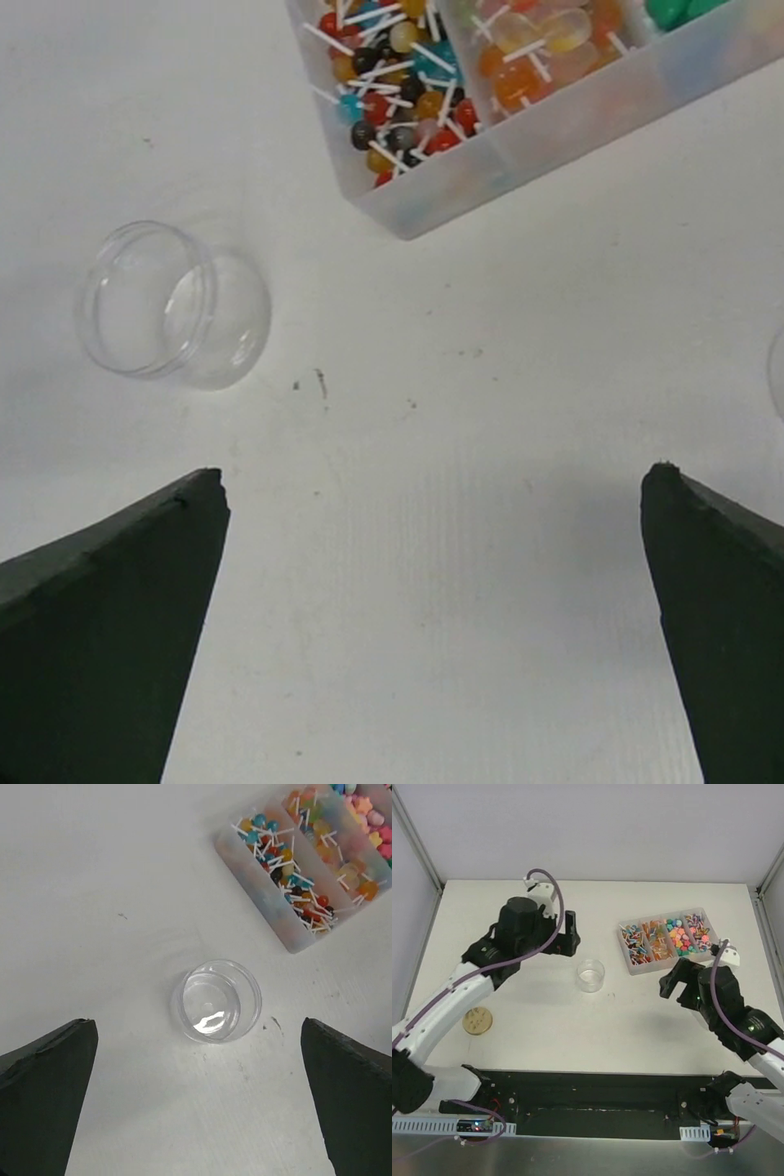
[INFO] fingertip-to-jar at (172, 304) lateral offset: Left by 162 mm.
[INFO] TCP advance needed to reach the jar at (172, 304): 238 mm.
